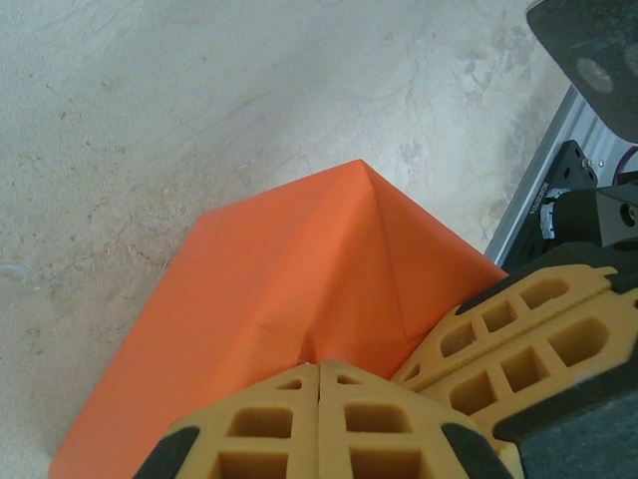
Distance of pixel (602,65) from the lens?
I'd say 8.5 cm.
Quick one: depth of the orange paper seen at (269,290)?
Around 10.2 cm.
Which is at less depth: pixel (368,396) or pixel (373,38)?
Pixel (368,396) is the nearer one.
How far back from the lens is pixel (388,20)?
Roughly 31.3 cm from the viewpoint.
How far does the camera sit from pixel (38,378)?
Roughly 18.7 cm.
